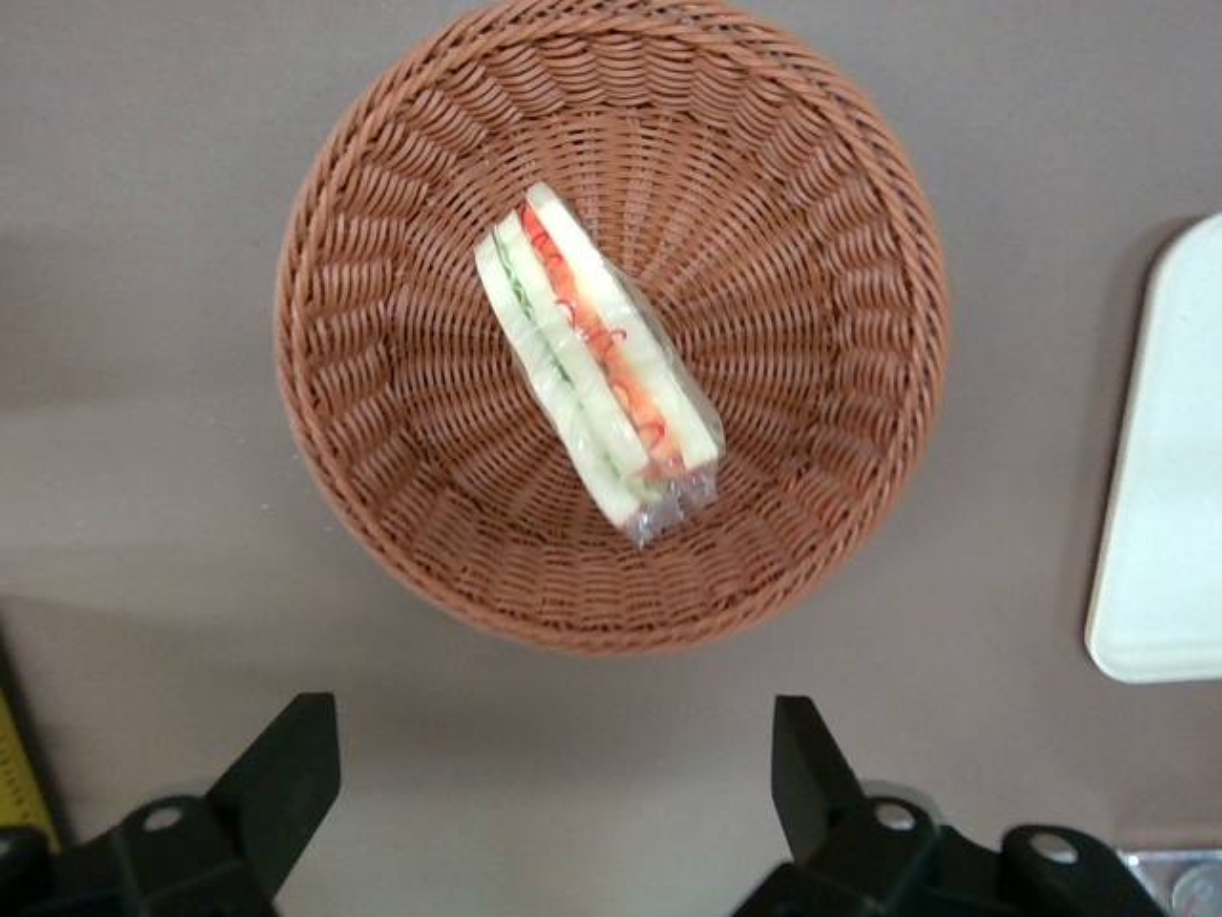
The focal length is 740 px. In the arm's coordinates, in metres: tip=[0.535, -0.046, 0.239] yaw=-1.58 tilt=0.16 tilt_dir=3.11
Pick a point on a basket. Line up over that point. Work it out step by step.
Basket: pixel (715, 153)
Spot straight below the gripper: (591, 422)
Gap right in the image ≈ 0.059 m
Gap up in the image ≈ 0.130 m
Image right, in the arm's axes = (cos(yaw), sin(yaw)) = (cos(-1.58), sin(-1.58)) = (-0.009, -1.000)
Image up, in the arm's axes = (-sin(yaw), cos(yaw)) = (1.000, -0.009)
Move = gap right × image right + gap up × image up = 0.059 × (-0.009, -1.000) + 0.130 × (1.000, -0.009) = (0.129, -0.060) m
Goal = tip + move = (0.535, -0.046) + (0.129, -0.060) = (0.664, -0.106) m
Length of the move = √(0.129² + (-0.060)²) = 0.142 m
Lined up before moving (within 0.02 m)? 0.142 ≥ 0.02, so no
